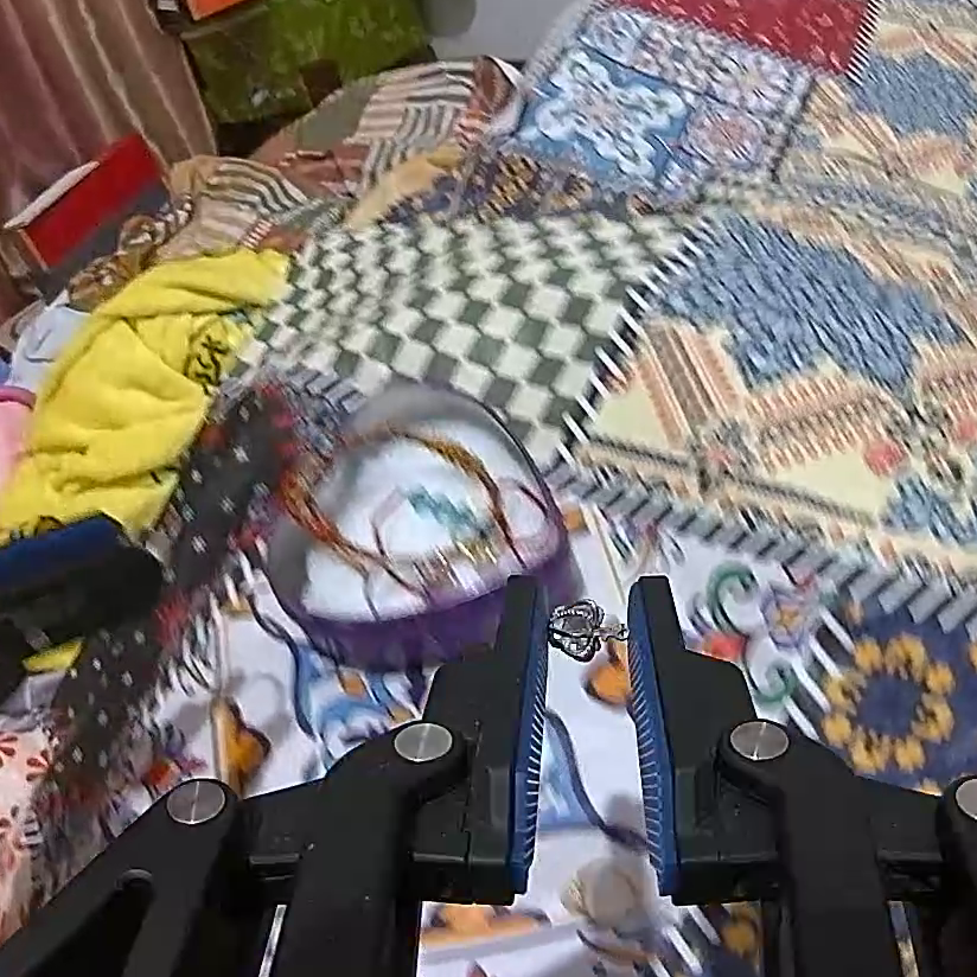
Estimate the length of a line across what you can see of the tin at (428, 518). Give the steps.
Real size ≈ 9.7 cm
Endpoints: (277, 598), (534, 464)
Apparent size = √((534 − 277)² + (598 − 464)²) = 290 px
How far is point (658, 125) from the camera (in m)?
0.56
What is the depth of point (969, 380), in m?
0.25
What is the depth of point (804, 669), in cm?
20.9
